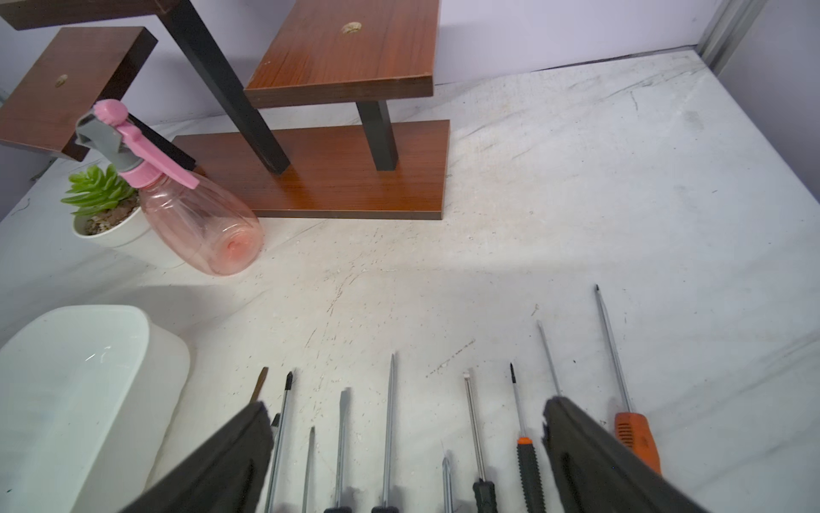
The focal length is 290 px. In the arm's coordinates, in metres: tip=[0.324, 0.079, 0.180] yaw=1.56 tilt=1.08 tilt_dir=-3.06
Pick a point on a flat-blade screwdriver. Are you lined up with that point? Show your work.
Flat-blade screwdriver: at (528, 464)
Spot straight below the gripper: (441, 445)
Gap right in the image ≈ 0.062 m
Gap up in the image ≈ -0.011 m
Image right, in the arm's axes = (cos(yaw), sin(yaw)) = (cos(1.56), sin(1.56)) = (0.011, 1.000)
Image up, in the arm's axes = (-sin(yaw), cos(yaw)) = (-1.000, 0.011)
Move = gap right × image right + gap up × image up = 0.062 × (0.011, 1.000) + (-0.011) × (-1.000, 0.011) = (0.012, 0.062) m
Goal = tip + move = (0.324, 0.079) + (0.012, 0.062) = (0.336, 0.141) m
Length of the move = √(0.012² + 0.062²) = 0.063 m
Lined up (within 0.02 m)? 0.063 ≥ 0.02, so no
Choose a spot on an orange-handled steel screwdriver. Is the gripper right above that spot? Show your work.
Orange-handled steel screwdriver: at (633, 433)
Spot straight below the gripper: (441, 445)
Gap right in the image ≈ 0.134 m
Gap up in the image ≈ 0.005 m
Image right, in the arm's axes = (cos(yaw), sin(yaw)) = (cos(1.56), sin(1.56)) = (0.011, 1.000)
Image up, in the arm's axes = (-sin(yaw), cos(yaw)) = (-1.000, 0.011)
Move = gap right × image right + gap up × image up = 0.134 × (0.011, 1.000) + 0.005 × (-1.000, 0.011) = (-0.004, 0.134) m
Goal = tip + move = (0.324, 0.079) + (-0.004, 0.134) = (0.320, 0.213) m
Length of the move = √((-0.004)² + 0.134²) = 0.134 m
Lined up (within 0.02 m)? 0.134 ≥ 0.02, so no
